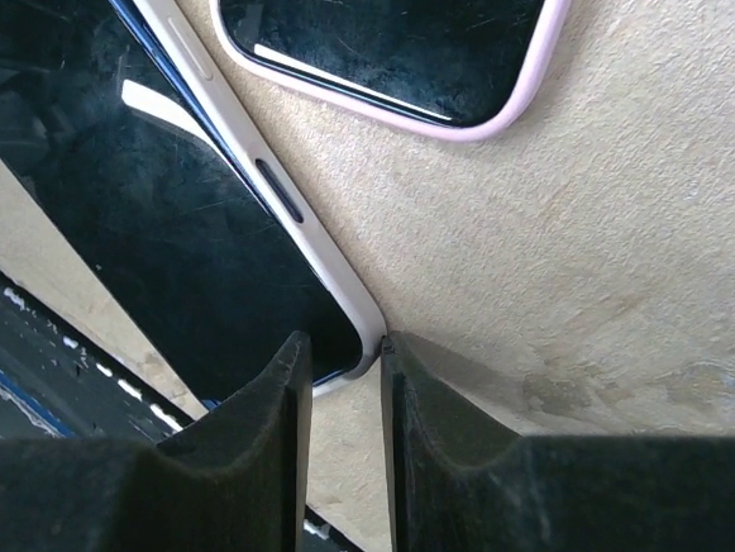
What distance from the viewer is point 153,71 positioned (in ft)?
0.45

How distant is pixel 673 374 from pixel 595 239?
35mm

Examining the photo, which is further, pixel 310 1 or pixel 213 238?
pixel 213 238

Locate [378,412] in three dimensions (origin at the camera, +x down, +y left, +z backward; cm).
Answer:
(4.1, -0.3, -16.6)

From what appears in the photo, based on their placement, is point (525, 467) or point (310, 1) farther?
point (310, 1)

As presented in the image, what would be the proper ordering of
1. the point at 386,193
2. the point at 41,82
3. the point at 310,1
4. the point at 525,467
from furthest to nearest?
the point at 41,82
the point at 386,193
the point at 310,1
the point at 525,467

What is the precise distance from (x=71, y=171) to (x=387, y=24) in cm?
11.3

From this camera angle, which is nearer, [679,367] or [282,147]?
[679,367]

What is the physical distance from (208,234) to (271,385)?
0.07m

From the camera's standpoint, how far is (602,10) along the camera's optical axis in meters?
0.10

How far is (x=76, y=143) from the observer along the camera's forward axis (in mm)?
160

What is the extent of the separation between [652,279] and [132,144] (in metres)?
0.13

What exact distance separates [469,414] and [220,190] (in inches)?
3.55

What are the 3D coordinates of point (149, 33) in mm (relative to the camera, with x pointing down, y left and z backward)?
(-59, 53, -133)

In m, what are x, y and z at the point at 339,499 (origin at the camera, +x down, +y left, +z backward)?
(0.079, 0.010, -0.192)

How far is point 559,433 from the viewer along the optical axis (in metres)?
0.14

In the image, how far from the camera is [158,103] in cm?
14.1

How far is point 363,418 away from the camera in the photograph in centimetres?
17.0

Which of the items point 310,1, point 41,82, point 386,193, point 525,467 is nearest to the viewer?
point 525,467

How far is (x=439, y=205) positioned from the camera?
0.13 m

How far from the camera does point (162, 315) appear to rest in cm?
17.6

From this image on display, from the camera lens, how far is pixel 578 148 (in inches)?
4.37
